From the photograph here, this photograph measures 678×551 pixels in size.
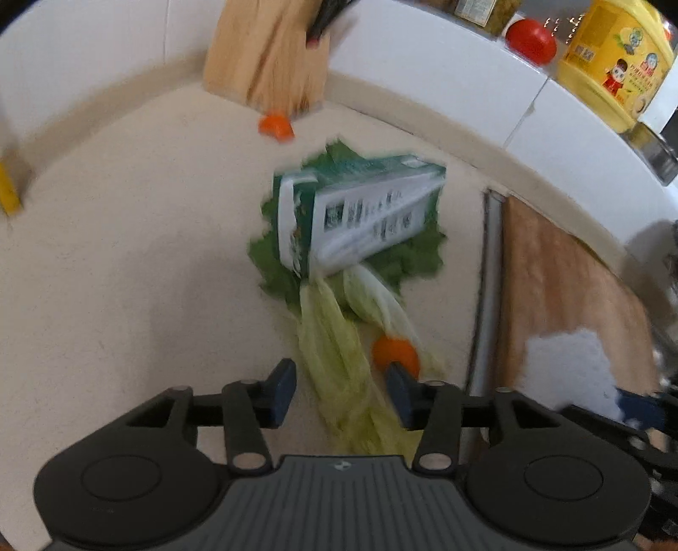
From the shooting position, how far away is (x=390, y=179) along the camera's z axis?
183mm

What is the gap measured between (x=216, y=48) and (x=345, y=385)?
39.7 centimetres

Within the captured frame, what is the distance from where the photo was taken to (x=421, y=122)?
14.33 inches

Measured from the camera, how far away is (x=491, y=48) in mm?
263

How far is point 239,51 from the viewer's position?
26.9 cm

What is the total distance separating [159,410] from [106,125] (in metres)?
0.36

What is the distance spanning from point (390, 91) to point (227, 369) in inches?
15.28

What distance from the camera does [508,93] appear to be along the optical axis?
0.973 feet

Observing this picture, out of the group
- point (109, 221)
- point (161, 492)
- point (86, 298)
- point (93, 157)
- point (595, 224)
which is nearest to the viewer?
point (161, 492)

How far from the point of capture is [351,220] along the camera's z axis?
0.577 feet

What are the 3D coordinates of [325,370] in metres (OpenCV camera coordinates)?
(-0.009, 0.041, 0.168)

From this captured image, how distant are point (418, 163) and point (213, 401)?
206mm

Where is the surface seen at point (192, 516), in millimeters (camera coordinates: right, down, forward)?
(-27, 40, 42)

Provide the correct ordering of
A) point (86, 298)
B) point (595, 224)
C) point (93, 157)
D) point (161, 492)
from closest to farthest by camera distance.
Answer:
point (161, 492) → point (86, 298) → point (93, 157) → point (595, 224)

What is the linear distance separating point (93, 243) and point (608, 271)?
1.820 ft

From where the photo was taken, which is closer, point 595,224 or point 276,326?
point 276,326

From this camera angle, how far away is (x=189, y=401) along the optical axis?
0.273ft

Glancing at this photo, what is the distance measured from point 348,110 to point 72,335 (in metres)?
0.40

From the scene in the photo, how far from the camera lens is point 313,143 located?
30.4 centimetres

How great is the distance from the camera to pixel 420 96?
0.35 metres

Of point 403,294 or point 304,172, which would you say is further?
point 403,294

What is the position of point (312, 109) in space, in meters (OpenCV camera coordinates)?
(-0.036, -0.228, 0.344)
